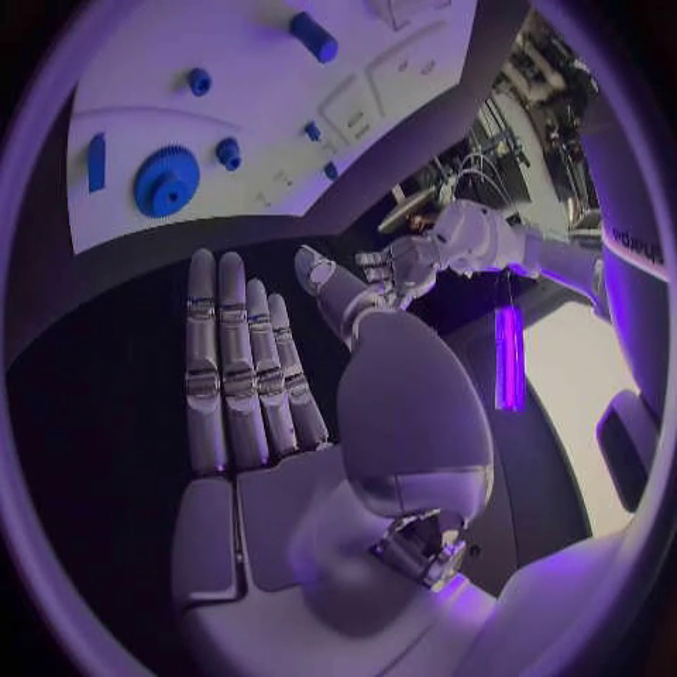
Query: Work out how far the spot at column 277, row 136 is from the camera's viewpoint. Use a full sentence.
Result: Relative to the camera, the spot at column 277, row 136 sits at a depth of 15.6 cm.
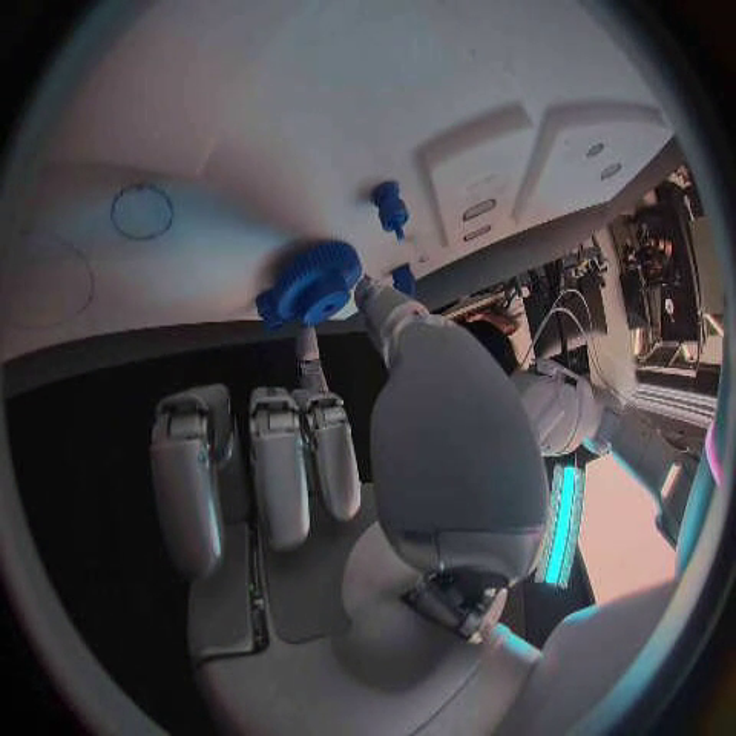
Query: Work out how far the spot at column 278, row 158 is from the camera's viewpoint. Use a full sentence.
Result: Relative to the camera, the spot at column 278, row 158 sits at a depth of 5.1 cm.
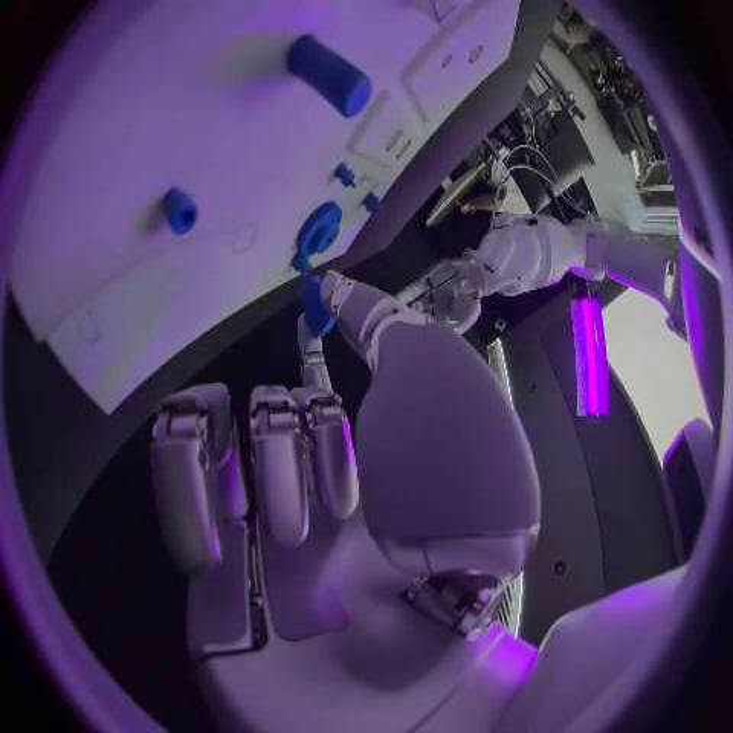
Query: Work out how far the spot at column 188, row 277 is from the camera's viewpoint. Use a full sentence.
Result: Relative to the camera, the spot at column 188, row 277 sits at a depth of 10.5 cm.
